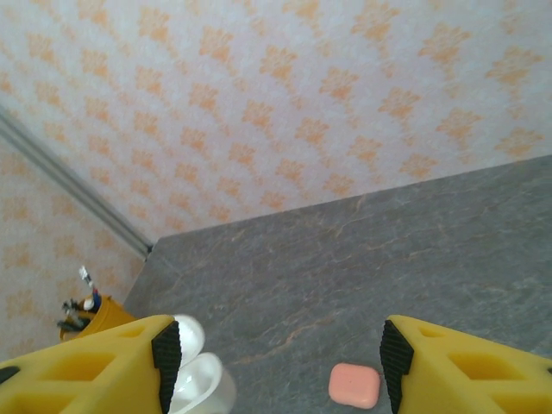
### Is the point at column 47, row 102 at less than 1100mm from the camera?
Yes

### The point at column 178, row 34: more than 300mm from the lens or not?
Yes

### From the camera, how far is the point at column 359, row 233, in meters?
Around 0.576m.

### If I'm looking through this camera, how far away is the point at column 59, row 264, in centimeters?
I'd estimate 73.6cm.

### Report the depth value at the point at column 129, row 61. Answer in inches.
Approximately 21.3in.

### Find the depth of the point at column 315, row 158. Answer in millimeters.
Looks like 604mm.

